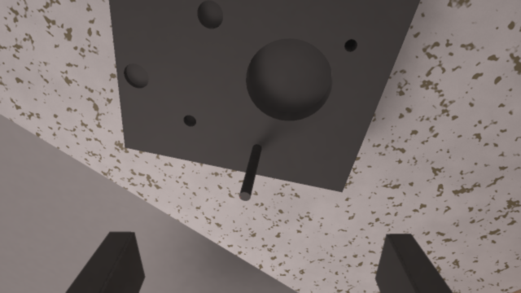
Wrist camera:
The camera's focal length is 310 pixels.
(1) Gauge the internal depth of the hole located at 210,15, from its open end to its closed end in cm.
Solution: 0.5 cm
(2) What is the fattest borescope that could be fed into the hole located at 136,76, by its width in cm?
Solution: 1.7 cm
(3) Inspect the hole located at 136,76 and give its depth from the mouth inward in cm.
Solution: 0.4 cm
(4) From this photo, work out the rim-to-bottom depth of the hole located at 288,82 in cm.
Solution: 1.2 cm
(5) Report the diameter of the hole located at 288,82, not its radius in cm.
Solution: 5.4 cm
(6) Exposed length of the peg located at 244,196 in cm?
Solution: 5.2 cm
